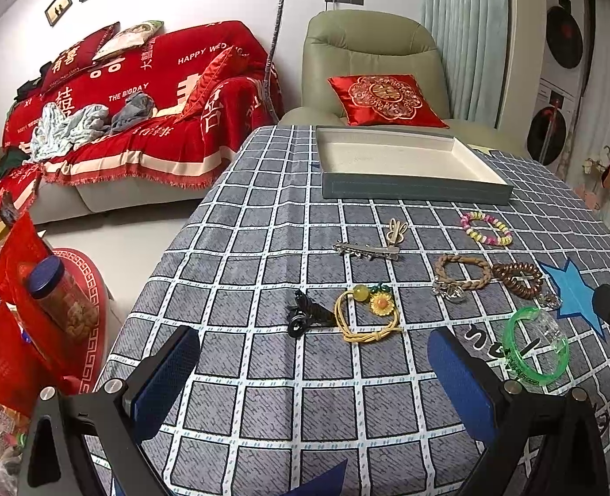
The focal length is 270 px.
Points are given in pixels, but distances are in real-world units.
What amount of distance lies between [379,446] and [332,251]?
175mm

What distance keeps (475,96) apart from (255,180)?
4.305 ft

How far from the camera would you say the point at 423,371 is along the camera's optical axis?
16.2 cm

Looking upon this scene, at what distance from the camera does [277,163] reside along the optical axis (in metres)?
0.408

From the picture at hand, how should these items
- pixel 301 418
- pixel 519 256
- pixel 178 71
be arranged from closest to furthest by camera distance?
1. pixel 301 418
2. pixel 519 256
3. pixel 178 71

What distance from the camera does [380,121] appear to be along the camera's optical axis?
0.902 m

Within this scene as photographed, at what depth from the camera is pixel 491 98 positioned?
0.959 m

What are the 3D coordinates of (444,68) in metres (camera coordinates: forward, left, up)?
(1.161, -0.790, 1.028)

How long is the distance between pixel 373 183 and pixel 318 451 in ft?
0.924

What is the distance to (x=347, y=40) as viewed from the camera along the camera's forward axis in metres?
1.060

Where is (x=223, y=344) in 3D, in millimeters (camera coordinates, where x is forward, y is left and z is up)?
(187, 61, -71)

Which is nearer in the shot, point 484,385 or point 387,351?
point 484,385

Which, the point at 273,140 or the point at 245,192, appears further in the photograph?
the point at 273,140

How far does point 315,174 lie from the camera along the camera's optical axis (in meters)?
0.381

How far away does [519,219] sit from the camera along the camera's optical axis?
11.96 inches

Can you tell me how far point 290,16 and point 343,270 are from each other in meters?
1.783

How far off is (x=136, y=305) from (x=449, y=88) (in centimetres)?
166.1

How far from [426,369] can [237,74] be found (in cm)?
122.1

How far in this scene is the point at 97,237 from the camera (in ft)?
3.849

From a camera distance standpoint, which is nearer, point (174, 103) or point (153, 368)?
point (153, 368)

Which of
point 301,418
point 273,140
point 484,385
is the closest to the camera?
point 484,385

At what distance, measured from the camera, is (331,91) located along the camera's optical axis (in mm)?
1117

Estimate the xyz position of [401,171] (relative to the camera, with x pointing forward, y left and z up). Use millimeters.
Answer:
(385, -146, 117)
